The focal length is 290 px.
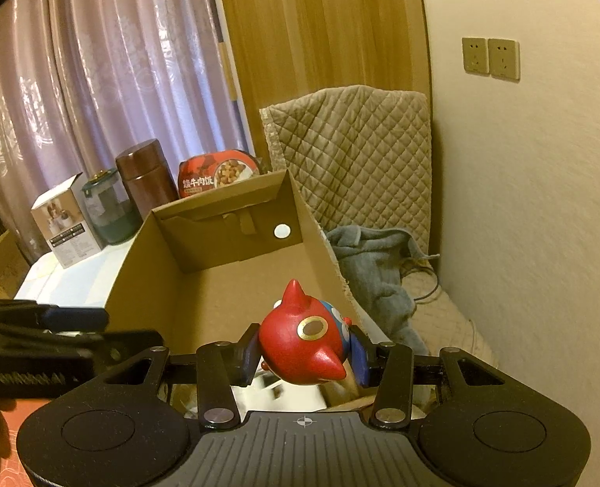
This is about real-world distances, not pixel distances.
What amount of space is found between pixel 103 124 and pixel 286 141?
118.3cm

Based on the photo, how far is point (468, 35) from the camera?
0.455m

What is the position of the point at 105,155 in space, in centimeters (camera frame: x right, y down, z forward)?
(-102.8, -48.3, 125.9)

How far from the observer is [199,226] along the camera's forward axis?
16.34 inches

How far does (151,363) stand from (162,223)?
0.365 m

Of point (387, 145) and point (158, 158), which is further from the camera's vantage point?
point (387, 145)

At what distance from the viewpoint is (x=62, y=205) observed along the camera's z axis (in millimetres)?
502

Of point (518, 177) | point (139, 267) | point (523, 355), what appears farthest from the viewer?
point (523, 355)

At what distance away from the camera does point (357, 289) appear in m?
0.700

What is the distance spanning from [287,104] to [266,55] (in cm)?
13.2

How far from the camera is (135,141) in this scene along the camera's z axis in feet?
4.245

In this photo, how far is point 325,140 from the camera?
2.092ft

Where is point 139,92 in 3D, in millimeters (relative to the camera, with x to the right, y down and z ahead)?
(-785, -754, 1144)

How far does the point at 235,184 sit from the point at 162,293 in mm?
178

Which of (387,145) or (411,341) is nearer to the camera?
(411,341)

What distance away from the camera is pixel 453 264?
0.826 m

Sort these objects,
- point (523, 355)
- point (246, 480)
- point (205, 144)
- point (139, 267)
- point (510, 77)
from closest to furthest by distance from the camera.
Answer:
point (246, 480)
point (139, 267)
point (510, 77)
point (523, 355)
point (205, 144)

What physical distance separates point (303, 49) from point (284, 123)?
19.3 centimetres

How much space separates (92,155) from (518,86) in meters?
1.706

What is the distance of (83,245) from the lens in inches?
22.33

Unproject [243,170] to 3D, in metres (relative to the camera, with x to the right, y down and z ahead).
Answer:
(-0.110, -0.144, 0.555)

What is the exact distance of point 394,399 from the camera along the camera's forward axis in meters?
0.061
